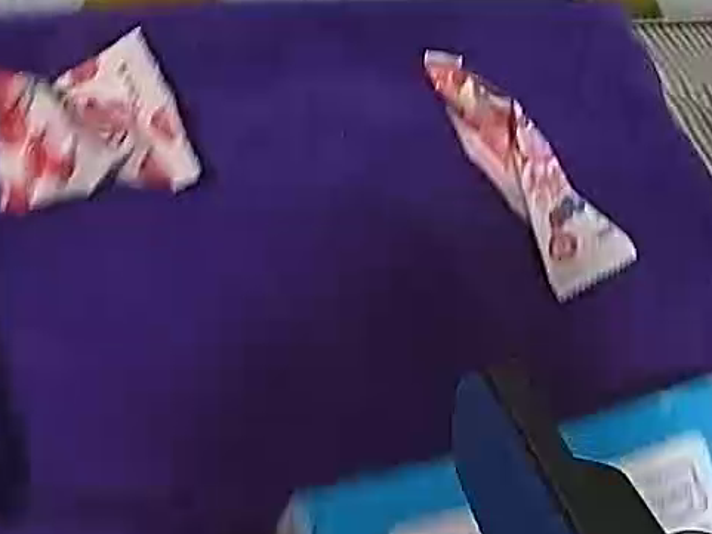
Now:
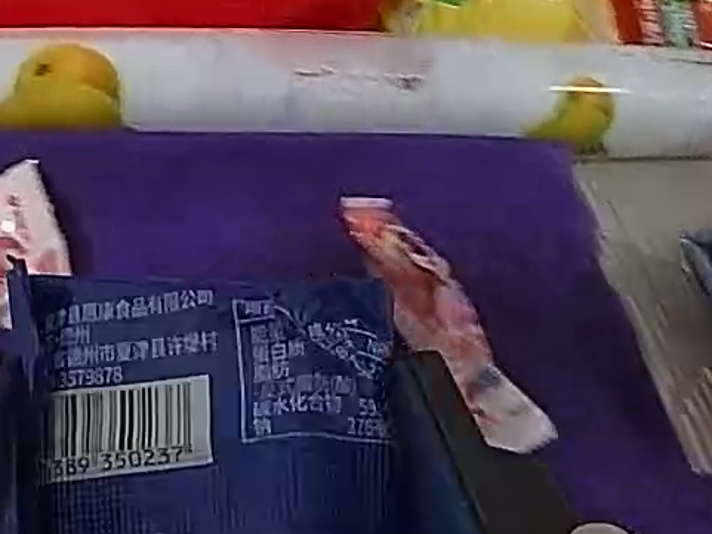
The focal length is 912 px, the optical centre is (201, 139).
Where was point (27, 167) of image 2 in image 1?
[134, 37]
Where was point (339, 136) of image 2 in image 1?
[412, 1]
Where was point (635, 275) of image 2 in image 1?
[699, 125]
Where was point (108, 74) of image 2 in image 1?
out of view
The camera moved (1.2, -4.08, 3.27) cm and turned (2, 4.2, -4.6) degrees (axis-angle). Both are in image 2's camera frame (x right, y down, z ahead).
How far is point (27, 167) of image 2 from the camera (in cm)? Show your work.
Same point in image 1: (134, 37)
Lens distortion: small
With the camera's turn undone = (134, 37) rotated by (-2, -4.2, 4.6) degrees = (74, 61)
Shift in y = 61 - 167 = -106 px
Pixels from centre = 61 - 139 = -78 px
Depth = (focal length · move down - pixels from centre · move ahead) / shift = (912 · (-4.08) - (-78) · 3.27) / (-106) = (-3720.96 - (-255.06)) / (-106) = -3465.9 / (-106) = 32.7 cm
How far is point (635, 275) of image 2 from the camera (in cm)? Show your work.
Same point in image 1: (699, 125)
Lens distortion: too large to triangulate
Depth ≈ 42.3 cm
